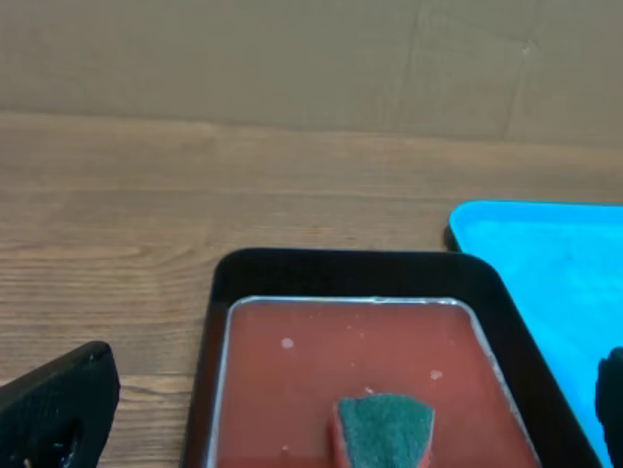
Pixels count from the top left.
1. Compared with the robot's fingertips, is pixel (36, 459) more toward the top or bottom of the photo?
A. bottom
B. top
A. bottom
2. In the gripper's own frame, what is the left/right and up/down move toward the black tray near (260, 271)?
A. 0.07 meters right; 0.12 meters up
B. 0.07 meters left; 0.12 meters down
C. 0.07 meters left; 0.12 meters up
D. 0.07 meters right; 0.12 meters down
B. 0.07 meters left; 0.12 meters down
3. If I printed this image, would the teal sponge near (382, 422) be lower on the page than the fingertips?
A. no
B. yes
B. yes
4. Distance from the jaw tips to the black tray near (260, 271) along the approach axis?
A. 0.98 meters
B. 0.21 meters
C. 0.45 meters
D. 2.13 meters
B. 0.21 meters
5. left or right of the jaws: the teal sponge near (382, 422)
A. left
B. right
B. right
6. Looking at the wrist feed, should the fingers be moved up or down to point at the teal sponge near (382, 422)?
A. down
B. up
A. down
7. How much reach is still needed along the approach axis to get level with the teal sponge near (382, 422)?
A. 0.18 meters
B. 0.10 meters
B. 0.10 meters
